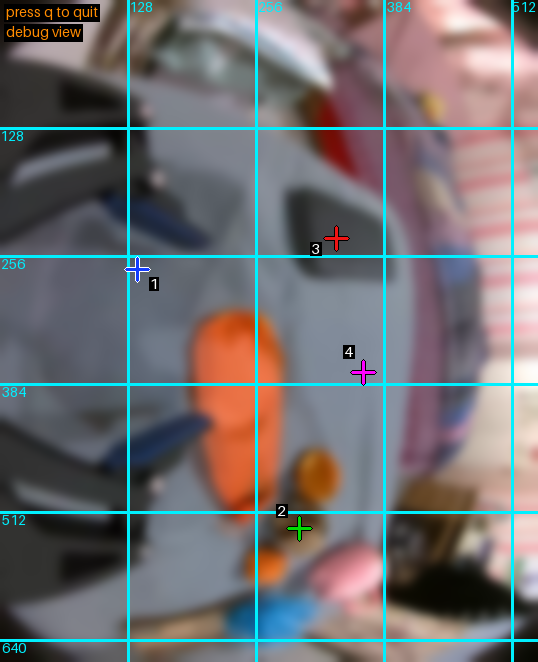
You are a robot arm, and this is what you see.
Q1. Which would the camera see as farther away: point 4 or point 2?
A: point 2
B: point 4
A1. B

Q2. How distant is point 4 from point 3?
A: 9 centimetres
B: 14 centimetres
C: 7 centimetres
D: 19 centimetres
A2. B

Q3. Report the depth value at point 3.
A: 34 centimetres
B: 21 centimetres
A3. B

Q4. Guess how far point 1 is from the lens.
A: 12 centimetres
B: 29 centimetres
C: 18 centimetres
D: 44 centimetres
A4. A

